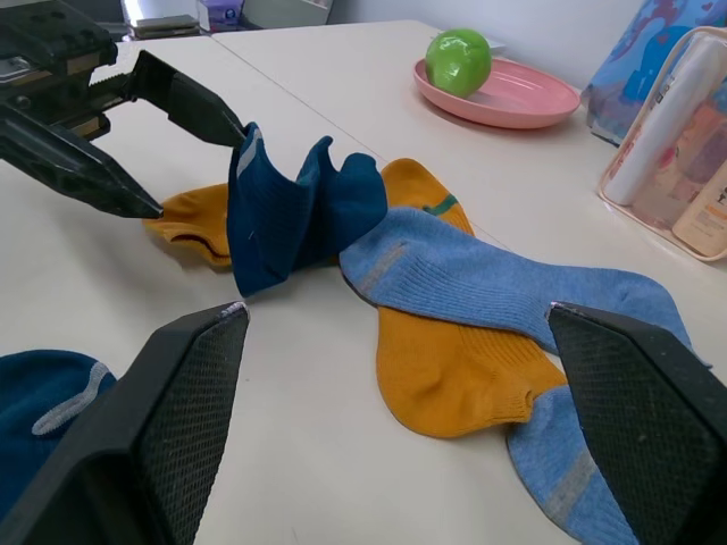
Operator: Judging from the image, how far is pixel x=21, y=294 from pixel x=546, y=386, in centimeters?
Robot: They're about 28 centimeters apart.
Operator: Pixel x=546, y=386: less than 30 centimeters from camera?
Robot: yep
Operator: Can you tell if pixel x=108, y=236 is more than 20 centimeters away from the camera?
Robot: yep
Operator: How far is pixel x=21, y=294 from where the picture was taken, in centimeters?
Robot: About 23 centimeters.
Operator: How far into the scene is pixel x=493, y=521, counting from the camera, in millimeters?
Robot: Roughly 178 millimeters.
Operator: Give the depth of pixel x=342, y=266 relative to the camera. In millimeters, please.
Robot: Pixel x=342, y=266 sits about 268 millimeters away.
